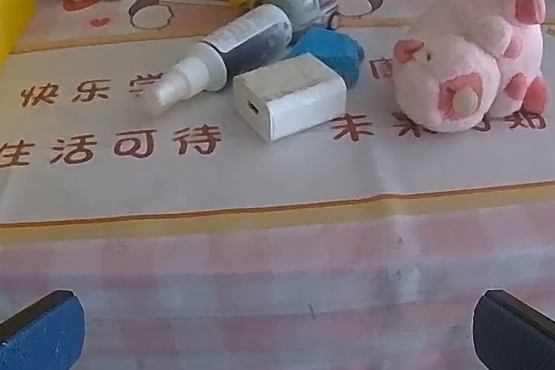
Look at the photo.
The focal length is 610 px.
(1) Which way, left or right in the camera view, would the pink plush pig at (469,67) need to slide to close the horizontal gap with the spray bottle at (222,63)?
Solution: left
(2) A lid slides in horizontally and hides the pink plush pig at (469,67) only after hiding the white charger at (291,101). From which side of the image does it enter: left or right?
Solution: left
